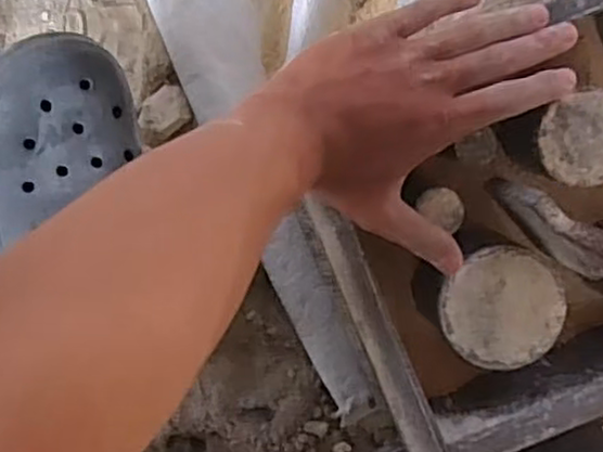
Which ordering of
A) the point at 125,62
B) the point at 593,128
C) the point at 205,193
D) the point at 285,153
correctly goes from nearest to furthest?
the point at 205,193, the point at 285,153, the point at 593,128, the point at 125,62

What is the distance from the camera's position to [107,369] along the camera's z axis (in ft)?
0.560

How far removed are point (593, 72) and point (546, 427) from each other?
0.731 ft

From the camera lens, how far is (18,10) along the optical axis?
0.506 meters

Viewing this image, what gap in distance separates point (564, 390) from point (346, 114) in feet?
0.739

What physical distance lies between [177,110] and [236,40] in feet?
0.209

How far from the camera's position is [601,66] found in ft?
1.633

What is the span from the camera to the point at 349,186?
0.404 metres

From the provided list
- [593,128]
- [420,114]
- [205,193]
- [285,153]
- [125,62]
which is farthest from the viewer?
[125,62]

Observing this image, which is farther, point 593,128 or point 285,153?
point 593,128

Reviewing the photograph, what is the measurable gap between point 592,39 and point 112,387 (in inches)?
16.69

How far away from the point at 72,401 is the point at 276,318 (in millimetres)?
421

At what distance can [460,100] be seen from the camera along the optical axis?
15.69 inches

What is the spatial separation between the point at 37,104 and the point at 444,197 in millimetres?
240

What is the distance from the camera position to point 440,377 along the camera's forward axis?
53.0 centimetres

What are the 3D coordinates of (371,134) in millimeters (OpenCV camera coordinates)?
(35, -47, 389)

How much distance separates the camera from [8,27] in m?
0.512

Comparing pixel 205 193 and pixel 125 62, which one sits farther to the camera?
pixel 125 62

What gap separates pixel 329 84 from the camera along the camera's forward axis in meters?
0.390

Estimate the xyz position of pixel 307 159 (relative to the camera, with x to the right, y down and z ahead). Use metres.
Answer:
(0.003, -0.032, 0.363)

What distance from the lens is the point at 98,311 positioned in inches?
6.90

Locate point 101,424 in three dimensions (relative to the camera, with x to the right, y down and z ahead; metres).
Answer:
(-0.044, 0.044, 0.170)
